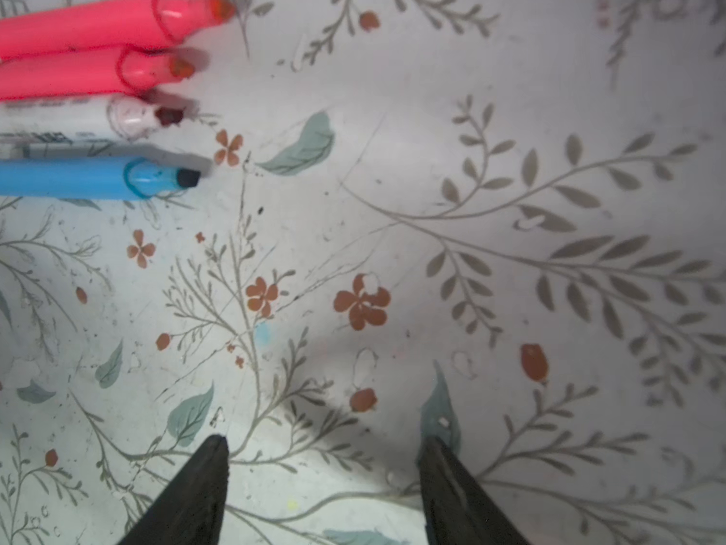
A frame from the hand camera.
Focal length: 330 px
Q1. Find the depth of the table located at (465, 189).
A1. Roughly 0.093 m from the viewpoint.

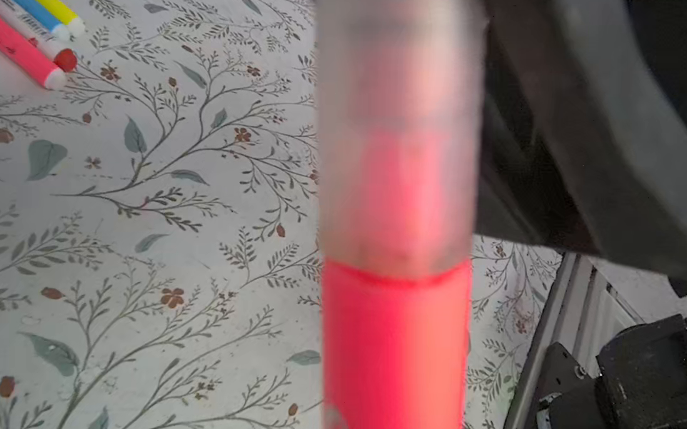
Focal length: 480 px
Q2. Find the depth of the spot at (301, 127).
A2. Roughly 0.478 m from the viewpoint.

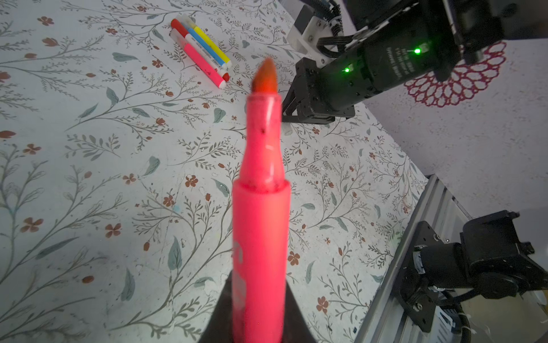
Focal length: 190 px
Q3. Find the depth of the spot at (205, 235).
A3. Roughly 0.230 m from the viewpoint.

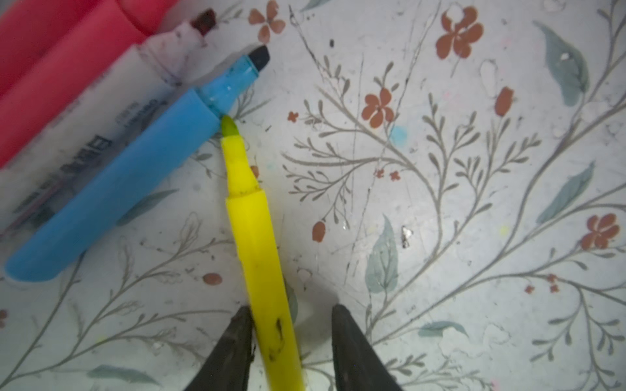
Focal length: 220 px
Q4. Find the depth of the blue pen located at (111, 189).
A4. Roughly 0.075 m from the viewpoint.

